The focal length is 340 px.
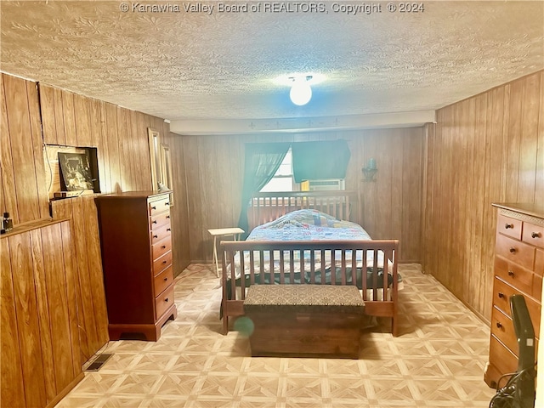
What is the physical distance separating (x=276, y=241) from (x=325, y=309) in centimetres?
79

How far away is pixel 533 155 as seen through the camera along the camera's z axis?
2.54 metres

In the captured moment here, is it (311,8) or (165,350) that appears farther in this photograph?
(165,350)

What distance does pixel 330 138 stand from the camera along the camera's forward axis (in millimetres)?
5273

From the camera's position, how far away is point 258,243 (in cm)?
316

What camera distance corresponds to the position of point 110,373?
262cm

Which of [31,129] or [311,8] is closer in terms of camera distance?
[311,8]

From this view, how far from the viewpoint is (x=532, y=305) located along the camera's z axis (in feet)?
6.37

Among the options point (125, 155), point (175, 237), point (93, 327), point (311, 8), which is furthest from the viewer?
point (175, 237)

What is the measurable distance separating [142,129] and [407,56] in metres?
2.98

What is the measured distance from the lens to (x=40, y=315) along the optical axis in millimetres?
2094

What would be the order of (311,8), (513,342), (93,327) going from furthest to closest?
(93,327), (513,342), (311,8)

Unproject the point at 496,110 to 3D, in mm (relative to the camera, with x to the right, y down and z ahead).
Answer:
(1957, -810, 2998)

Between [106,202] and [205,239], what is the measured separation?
2670 millimetres

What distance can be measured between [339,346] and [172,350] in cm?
140

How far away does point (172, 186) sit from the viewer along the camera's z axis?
4.86m

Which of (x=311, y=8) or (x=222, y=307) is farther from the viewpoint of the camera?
(x=222, y=307)

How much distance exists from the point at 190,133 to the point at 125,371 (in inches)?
133

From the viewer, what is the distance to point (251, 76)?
7.90 ft

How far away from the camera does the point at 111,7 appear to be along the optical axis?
128 centimetres

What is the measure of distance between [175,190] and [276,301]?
2.87 m

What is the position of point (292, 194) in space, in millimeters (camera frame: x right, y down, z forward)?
(323, -152, 5348)

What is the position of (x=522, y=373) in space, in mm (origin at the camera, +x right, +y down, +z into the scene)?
(1192, 807, 1640)
